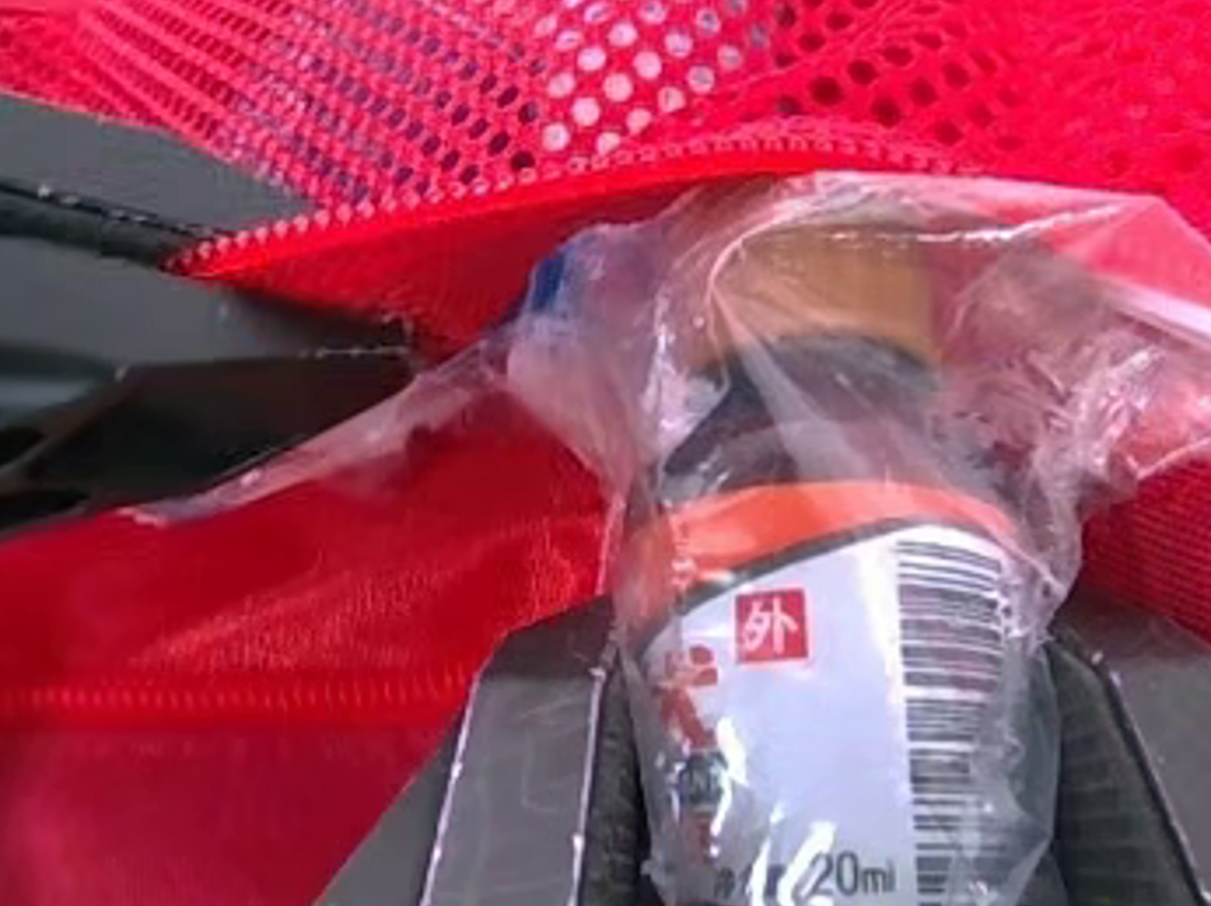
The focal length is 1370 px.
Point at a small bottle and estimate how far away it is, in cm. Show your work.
Pixel: (852, 743)
Edge pixels: (640, 666), (1019, 624)
Apparent size = sqrt((1019 - 640)**2 + (666 - 624)**2) = 381 px
True size ~ 2.1 cm
Depth = focal length * true size / apparent size = 1370 * 2.1 / 381 = 7.6 cm
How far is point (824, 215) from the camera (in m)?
0.09
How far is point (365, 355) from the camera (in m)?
0.10
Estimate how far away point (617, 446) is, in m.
0.09
